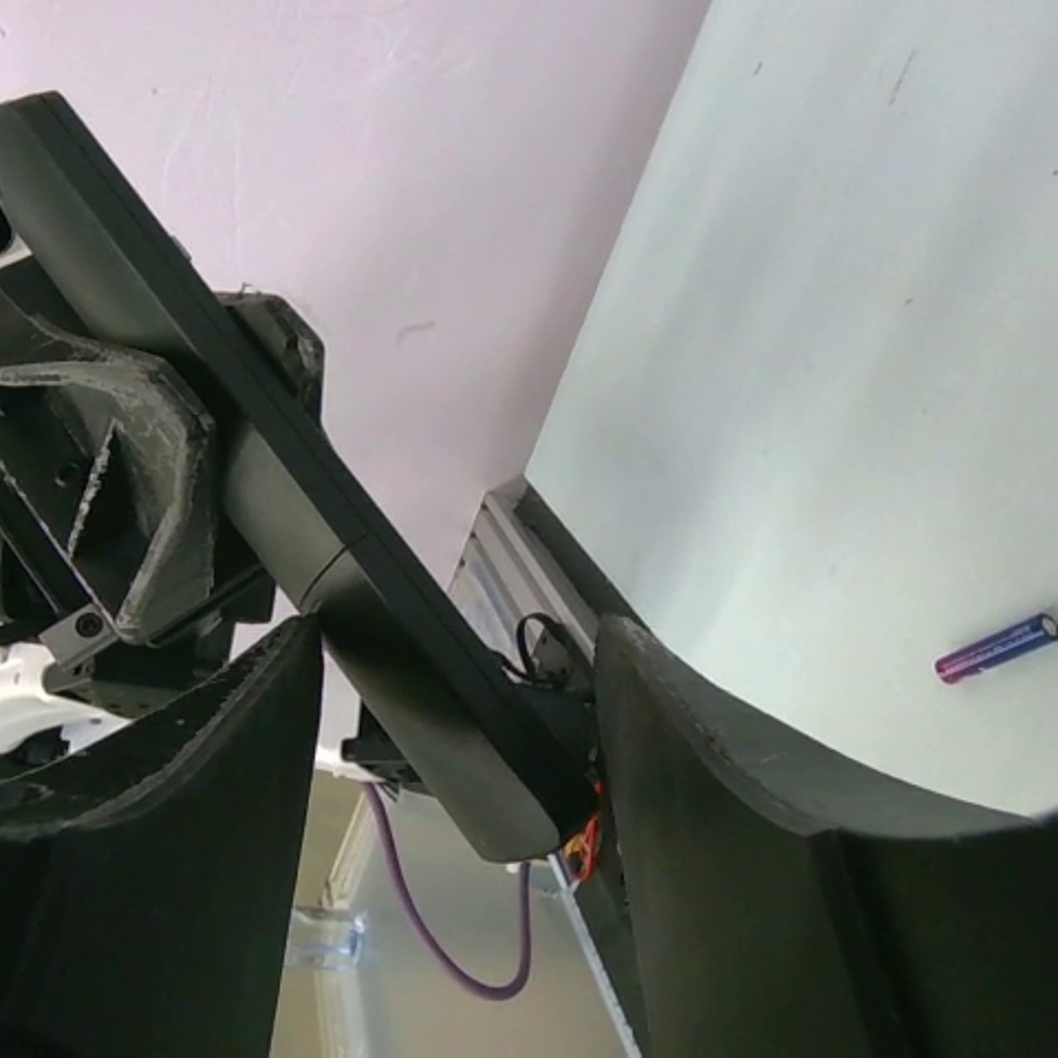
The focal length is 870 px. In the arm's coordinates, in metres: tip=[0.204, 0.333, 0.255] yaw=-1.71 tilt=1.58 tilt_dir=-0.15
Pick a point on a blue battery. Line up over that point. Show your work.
Blue battery: pixel (1041, 629)
Going straight down, the gripper lands at: (459, 631)
Error right in the picture: about -0.028 m (as if seen from straight overhead; perspective puts the point's pixel right of the landing spot)
Error up in the picture: about 0.079 m
Picture right, in the arm's axes = (cos(yaw), sin(yaw)) = (cos(-1.71), sin(-1.71)) = (-0.139, -0.990)
Picture up, in the arm's axes = (-sin(yaw), cos(yaw)) = (0.990, -0.139)
Move = error right * picture right + error up * picture up = -0.028 * (-0.139, -0.990) + 0.079 * (0.990, -0.139) = (0.082, 0.017) m
New position = tip + move = (0.204, 0.333) + (0.082, 0.017) = (0.286, 0.350) m
Length of the move = sqrt(0.082^2 + 0.017^2) = 0.084 m
Lined up before the move (within 0.02 m)? 0.084 >= 0.02, so no
